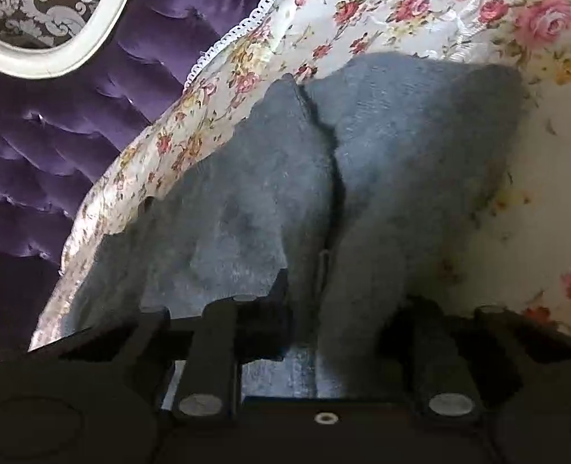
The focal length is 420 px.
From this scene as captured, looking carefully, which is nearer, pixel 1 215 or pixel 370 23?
pixel 370 23

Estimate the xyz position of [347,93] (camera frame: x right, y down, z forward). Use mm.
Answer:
(24, -55, 163)

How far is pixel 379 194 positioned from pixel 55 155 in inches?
26.21

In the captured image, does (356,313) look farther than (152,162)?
No

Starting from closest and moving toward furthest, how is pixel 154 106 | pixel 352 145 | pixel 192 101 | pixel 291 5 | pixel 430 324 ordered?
pixel 430 324 → pixel 352 145 → pixel 291 5 → pixel 192 101 → pixel 154 106

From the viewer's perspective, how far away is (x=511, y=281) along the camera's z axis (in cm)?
10.4

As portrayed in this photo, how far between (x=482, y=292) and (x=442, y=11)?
13.5 centimetres

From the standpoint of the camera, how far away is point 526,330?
75 millimetres

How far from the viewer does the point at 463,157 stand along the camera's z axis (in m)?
0.112

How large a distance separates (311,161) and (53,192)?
26.74 inches

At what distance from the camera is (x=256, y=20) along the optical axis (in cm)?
35.8

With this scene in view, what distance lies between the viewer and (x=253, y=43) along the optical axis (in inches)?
12.75

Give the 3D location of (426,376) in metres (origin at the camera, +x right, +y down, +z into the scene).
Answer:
(0.023, 0.025, 0.066)

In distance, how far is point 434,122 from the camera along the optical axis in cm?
11.6

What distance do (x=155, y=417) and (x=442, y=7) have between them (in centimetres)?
19.8

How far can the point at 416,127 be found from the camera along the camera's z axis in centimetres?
12.1

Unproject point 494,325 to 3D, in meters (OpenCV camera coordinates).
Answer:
(0.042, 0.020, 0.078)

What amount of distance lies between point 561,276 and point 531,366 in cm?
4.4

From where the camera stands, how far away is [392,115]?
133mm

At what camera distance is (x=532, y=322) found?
7.7 centimetres

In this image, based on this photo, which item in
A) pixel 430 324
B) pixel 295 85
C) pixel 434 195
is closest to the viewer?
pixel 430 324

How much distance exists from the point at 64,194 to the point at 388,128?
693 millimetres

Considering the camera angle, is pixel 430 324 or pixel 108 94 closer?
pixel 430 324
